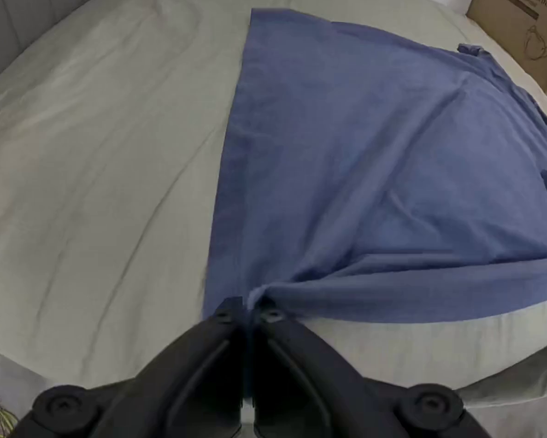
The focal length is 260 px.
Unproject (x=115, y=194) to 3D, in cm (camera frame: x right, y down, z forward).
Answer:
(-12.0, -1.6, 17.5)

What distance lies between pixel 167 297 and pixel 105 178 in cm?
11.1

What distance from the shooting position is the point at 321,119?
0.24 meters

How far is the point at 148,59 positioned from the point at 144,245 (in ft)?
0.83

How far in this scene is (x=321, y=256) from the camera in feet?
0.57

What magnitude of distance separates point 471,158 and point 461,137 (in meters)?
0.03

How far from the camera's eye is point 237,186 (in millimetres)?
191

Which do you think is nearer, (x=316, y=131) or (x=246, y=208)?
(x=246, y=208)

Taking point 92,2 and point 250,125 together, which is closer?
point 250,125

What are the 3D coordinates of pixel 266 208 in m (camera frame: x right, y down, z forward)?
(-0.005, -0.007, 0.189)

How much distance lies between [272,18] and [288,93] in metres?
0.21

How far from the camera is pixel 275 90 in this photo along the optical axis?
9.86 inches

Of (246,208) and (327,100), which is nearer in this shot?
(246,208)

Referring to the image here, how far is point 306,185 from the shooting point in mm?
200

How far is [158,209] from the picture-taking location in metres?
0.17

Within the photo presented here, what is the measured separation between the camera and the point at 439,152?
0.23 meters

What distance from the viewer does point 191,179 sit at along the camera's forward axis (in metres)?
0.19

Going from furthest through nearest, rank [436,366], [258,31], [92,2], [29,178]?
[92,2] > [258,31] > [29,178] > [436,366]

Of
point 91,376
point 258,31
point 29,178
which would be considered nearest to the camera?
point 91,376

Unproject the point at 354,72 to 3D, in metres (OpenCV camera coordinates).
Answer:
(0.104, -0.177, 0.280)

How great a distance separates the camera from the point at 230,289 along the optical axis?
0.521 feet

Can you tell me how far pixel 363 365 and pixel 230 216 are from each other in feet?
0.44

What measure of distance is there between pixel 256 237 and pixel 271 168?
6.1 centimetres
